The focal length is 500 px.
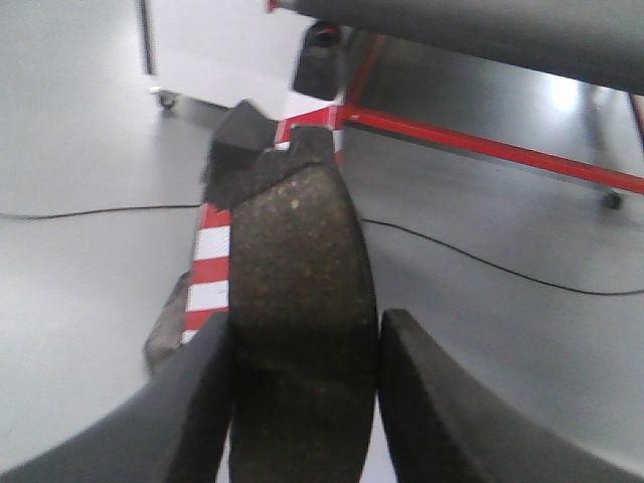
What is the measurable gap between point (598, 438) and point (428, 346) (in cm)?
134.8

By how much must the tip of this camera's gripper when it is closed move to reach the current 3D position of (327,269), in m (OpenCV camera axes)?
(0.005, -0.016, 0.019)

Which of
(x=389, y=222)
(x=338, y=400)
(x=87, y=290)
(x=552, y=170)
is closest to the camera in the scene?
(x=338, y=400)

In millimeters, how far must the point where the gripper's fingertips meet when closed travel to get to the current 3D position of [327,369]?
24

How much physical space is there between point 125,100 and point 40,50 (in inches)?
21.36

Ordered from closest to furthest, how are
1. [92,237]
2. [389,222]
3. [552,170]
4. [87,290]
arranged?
1. [87,290]
2. [92,237]
3. [389,222]
4. [552,170]

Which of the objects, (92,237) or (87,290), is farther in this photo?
(92,237)

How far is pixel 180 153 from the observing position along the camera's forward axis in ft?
5.681

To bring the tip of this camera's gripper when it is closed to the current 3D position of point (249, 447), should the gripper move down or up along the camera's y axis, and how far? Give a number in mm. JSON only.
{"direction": "down", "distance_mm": 34}

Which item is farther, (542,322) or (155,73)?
(155,73)

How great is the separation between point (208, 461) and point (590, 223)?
6.146 feet

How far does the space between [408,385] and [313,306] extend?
0.159 ft

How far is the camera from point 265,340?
13.3 cm

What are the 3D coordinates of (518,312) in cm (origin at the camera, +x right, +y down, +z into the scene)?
(59.4, 25.8, 140.2)

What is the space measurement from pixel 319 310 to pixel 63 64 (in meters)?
2.274

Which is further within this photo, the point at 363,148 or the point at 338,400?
the point at 363,148

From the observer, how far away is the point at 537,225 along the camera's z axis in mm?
1657

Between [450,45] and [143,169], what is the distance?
111.9 centimetres

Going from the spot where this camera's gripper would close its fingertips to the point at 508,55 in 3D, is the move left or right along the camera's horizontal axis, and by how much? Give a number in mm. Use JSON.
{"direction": "right", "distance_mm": 356}

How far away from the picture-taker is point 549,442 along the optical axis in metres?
0.069

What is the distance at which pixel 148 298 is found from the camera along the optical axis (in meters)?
1.308

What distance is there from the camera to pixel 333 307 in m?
0.138

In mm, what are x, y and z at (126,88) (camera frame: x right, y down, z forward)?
(-717, -527, 1980)

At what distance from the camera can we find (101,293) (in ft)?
4.280

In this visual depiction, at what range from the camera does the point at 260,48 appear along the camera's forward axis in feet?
5.160

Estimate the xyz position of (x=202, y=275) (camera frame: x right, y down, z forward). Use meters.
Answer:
(-0.205, 0.107, 0.972)

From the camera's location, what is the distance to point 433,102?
2.051 meters
